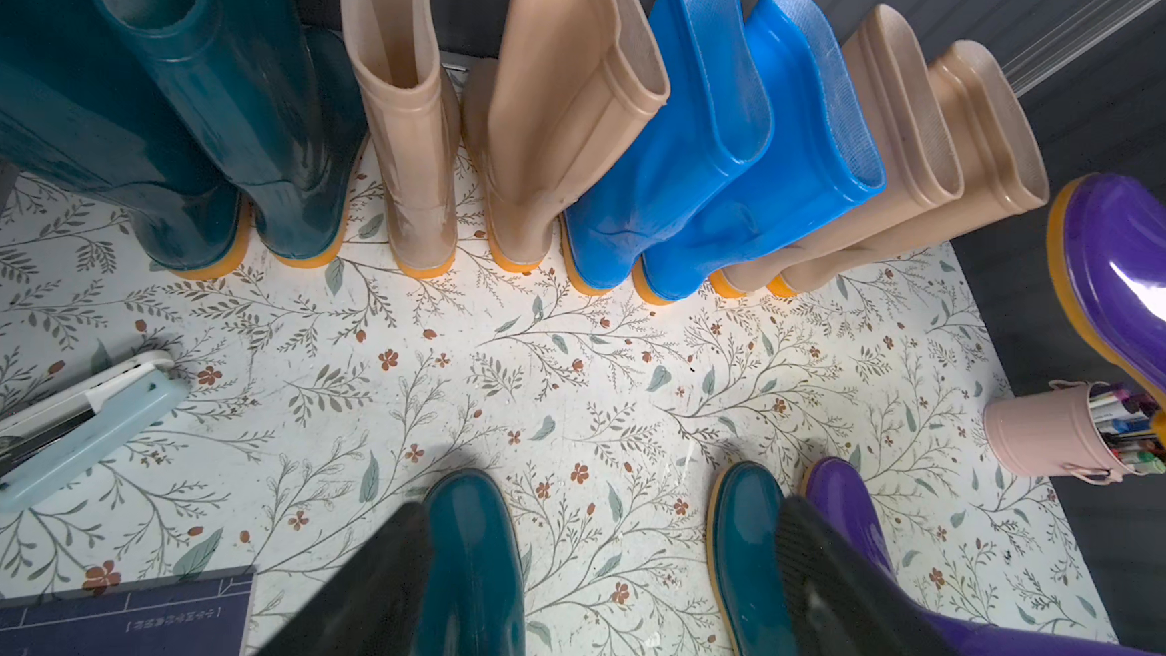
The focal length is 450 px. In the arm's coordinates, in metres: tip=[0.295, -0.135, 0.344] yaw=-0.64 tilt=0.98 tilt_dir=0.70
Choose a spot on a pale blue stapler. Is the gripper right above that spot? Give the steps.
Pale blue stapler: at (78, 428)
Spot straight below the gripper: (477, 513)
Offset right in the picture ≈ -0.260 m
Offset up in the picture ≈ 0.047 m
Picture right, in the arm's axes = (cos(yaw), sin(yaw)) = (cos(-0.64), sin(-0.64)) = (0.802, -0.597)
Picture up, in the arm's axes = (-sin(yaw), cos(yaw)) = (0.597, 0.802)
Move = offset right × picture right + offset up × picture up = -0.260 × (0.802, -0.597) + 0.047 × (0.597, 0.802) = (-0.180, 0.193) m
New position = tip + move = (0.295, -0.135) + (-0.180, 0.193) = (0.115, 0.058) m
Length of the move = √((-0.180)² + 0.193²) = 0.264 m
Lined up (within 0.02 m)? 0.264 ≥ 0.02, so no
